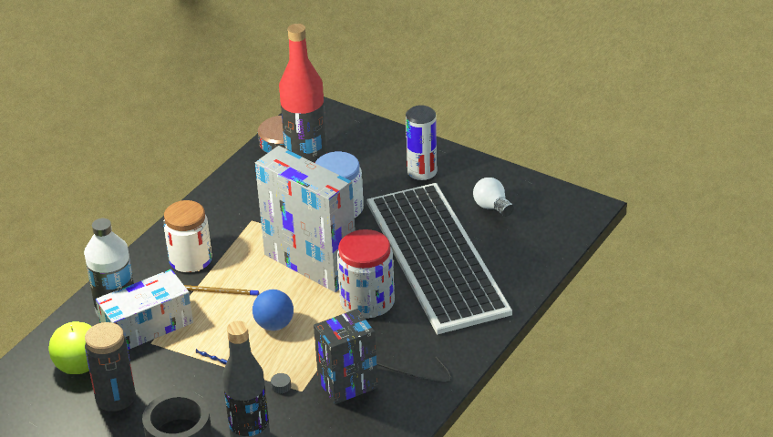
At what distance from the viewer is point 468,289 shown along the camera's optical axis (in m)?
2.788

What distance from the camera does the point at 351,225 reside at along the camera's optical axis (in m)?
2.773

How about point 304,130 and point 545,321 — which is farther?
point 545,321

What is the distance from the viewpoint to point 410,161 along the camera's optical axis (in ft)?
9.910

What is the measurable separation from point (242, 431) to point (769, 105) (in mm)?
2345

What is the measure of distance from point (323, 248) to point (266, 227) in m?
0.128

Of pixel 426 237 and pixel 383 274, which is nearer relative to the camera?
pixel 383 274

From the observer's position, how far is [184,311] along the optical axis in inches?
108.11

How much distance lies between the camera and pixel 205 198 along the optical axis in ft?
9.921

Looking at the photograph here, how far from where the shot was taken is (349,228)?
2.772m

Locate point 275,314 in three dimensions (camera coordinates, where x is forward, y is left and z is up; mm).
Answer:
(2707, 176, -153)

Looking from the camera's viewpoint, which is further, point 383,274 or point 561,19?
point 561,19

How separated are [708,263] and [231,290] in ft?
4.970

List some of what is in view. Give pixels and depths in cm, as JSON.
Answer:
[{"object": "cap", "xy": [281, 383], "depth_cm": 263.5}, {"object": "pen", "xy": [221, 290], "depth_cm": 282.0}]

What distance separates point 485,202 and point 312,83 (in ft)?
1.191

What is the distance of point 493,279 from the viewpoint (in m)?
2.813

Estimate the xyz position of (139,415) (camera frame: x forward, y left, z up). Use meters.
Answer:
(2.613, 0.378, -0.303)

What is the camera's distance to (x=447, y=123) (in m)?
4.411
